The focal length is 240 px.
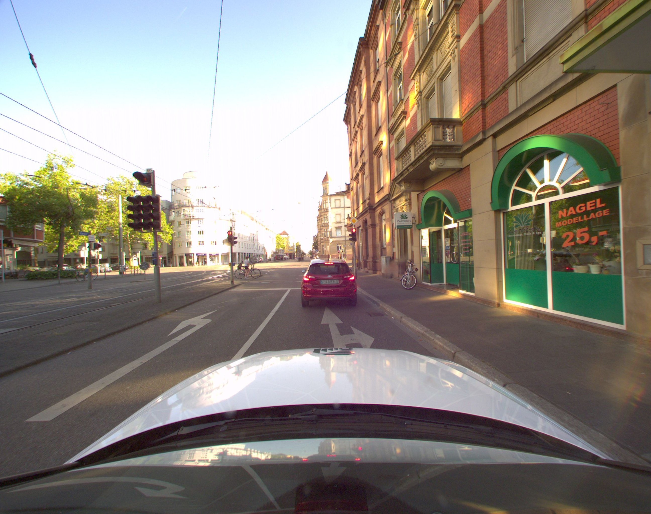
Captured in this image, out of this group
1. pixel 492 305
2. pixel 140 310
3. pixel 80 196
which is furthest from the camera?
pixel 80 196

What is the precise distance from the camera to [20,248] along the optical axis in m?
28.9

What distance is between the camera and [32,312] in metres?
7.34

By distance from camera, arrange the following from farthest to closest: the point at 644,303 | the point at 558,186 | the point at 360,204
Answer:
the point at 360,204 → the point at 558,186 → the point at 644,303

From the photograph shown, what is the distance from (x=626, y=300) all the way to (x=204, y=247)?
234 feet

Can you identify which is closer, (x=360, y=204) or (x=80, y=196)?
(x=360, y=204)

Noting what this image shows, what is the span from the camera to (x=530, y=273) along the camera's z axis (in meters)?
5.31

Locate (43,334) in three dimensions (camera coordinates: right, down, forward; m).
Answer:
(-5.79, 1.58, 4.92)

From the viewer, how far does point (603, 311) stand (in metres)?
4.02

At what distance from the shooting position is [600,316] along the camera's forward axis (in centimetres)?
406

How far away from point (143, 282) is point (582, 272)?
2199 cm

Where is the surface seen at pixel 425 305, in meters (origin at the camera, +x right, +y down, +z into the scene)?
(2.66, 1.36, 6.78)

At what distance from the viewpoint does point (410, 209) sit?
448 inches

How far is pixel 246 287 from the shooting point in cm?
1228

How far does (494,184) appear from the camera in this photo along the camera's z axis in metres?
5.76

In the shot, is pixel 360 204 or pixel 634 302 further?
pixel 360 204

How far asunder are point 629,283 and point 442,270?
5977mm

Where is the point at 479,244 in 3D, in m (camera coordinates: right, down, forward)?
(4.08, -0.30, 6.65)

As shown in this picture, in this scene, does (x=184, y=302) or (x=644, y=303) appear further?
(x=184, y=302)

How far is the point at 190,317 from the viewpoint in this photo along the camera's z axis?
20.9 feet

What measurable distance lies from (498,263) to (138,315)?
932cm

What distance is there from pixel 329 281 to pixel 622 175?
19.4 feet

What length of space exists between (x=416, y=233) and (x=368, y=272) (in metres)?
8.25
